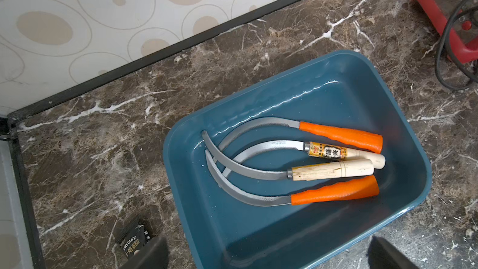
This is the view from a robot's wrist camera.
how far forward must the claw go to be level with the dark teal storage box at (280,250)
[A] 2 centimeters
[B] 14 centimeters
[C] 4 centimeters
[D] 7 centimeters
B
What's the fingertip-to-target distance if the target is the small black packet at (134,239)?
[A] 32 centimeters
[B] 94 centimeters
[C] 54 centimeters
A
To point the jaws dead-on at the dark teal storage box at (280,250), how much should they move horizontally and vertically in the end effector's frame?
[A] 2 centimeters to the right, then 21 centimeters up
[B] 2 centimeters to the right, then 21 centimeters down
B
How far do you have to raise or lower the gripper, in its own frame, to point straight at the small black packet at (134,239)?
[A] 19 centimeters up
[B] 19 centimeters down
B
